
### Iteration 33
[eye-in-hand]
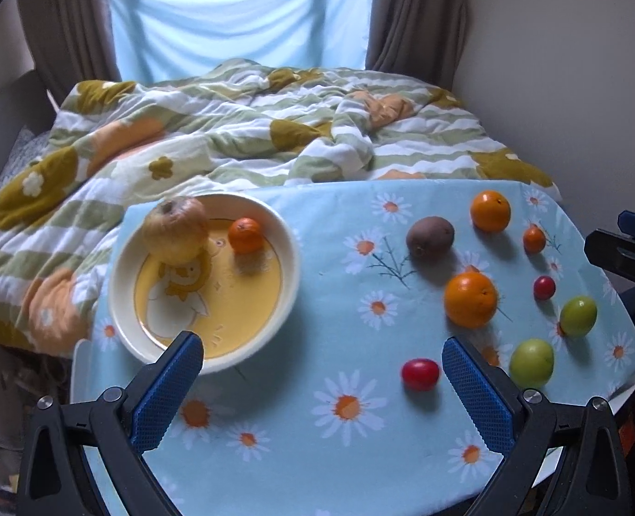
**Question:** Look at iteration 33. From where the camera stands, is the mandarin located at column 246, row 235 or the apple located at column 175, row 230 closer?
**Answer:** apple

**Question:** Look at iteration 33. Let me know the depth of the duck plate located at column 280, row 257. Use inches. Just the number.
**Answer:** 11.3


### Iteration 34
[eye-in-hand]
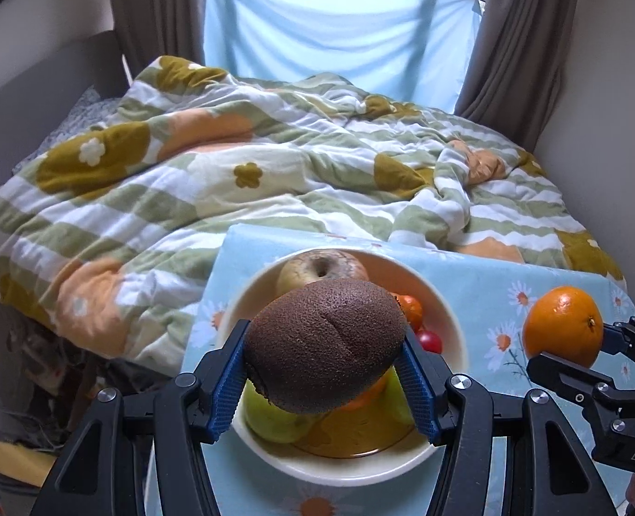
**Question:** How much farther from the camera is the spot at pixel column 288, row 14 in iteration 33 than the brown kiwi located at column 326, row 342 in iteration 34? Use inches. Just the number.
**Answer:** 35.8

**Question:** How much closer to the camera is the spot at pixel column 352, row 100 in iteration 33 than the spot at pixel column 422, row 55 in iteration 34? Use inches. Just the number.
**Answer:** 11.5

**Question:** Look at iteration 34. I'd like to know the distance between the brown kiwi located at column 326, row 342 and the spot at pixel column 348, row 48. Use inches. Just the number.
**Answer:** 56.4

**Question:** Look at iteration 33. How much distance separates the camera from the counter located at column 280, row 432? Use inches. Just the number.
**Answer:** 8.1

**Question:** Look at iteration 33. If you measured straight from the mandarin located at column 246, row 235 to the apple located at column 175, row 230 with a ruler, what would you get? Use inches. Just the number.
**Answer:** 2.8

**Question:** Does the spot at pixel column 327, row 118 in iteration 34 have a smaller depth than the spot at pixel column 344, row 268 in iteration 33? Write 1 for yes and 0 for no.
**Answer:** 0

